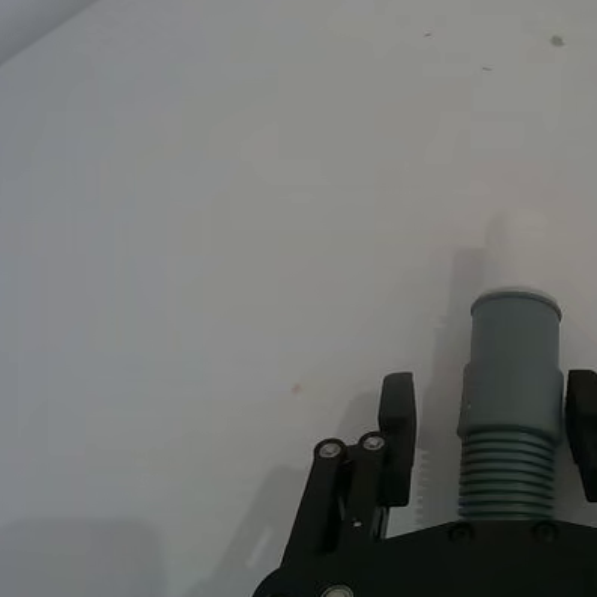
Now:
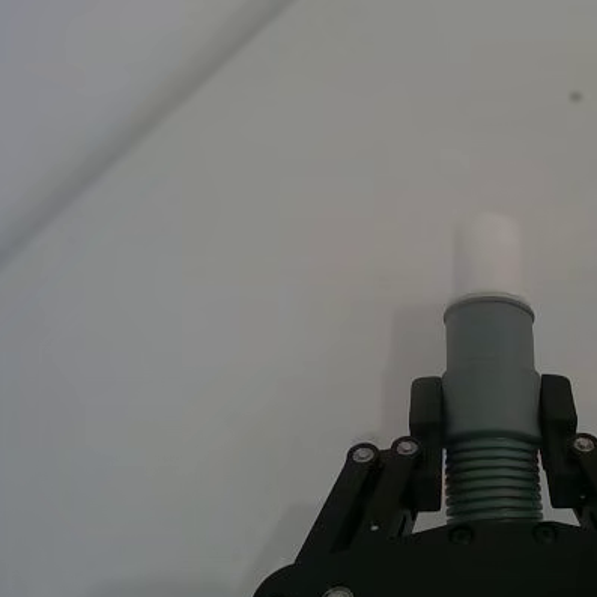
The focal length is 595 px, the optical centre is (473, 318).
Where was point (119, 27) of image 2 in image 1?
out of view
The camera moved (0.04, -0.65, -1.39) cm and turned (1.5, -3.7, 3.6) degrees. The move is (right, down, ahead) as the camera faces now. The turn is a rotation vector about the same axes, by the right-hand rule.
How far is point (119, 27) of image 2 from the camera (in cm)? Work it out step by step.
In image 1: out of view, so can't triangulate
Depth by eye ≈ 22.9 cm
